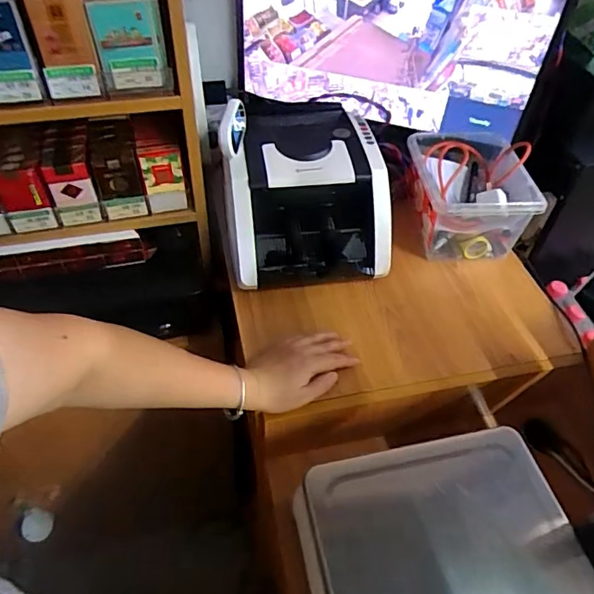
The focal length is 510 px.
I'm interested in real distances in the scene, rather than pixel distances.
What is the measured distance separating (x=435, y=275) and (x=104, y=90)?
20.31 inches

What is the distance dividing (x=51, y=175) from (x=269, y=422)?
419mm

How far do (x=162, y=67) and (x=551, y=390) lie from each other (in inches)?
26.07

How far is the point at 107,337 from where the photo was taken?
0.45 metres

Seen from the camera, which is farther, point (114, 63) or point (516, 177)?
point (516, 177)

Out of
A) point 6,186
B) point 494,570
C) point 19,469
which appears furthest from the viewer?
point 19,469

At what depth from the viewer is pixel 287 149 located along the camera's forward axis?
0.73m

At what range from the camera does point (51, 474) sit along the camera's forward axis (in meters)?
1.01

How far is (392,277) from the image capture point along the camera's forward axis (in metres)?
0.77

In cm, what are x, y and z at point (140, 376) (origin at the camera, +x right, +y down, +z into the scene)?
(-14.9, 7.6, 48.6)

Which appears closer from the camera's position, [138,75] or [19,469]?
[138,75]

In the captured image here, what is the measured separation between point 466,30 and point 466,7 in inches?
1.25

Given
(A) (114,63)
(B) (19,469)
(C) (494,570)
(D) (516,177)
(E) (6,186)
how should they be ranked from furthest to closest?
(B) (19,469) > (D) (516,177) > (E) (6,186) > (A) (114,63) > (C) (494,570)

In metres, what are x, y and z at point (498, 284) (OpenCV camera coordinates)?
(0.305, -0.019, 0.769)

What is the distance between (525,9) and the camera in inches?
28.67

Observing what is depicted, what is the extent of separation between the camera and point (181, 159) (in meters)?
0.70

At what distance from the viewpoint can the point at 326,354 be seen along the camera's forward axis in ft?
2.09

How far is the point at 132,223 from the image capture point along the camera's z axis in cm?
73.3

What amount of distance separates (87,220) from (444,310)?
0.52 m

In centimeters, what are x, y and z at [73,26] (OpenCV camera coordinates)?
(-23.6, -28.6, 53.8)

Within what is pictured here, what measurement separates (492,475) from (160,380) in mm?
374

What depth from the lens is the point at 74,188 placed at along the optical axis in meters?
0.68

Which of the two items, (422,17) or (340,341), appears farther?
(422,17)
